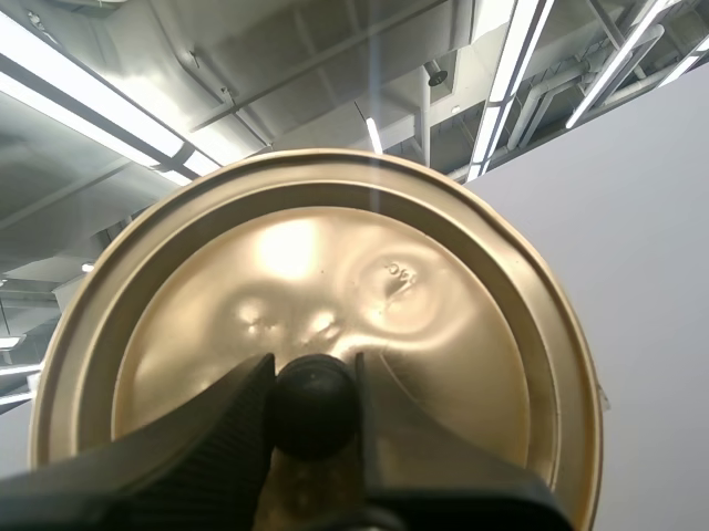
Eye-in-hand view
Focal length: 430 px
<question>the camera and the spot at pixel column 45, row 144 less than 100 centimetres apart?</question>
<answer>no</answer>
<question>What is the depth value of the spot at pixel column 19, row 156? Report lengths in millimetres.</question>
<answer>1852</answer>
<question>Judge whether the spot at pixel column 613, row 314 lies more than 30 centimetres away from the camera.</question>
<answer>yes</answer>
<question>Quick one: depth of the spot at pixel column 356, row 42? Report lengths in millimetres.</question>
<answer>1932</answer>
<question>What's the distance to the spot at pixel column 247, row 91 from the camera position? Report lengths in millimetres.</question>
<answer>1975</answer>
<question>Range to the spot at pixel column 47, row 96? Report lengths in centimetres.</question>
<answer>91.0</answer>
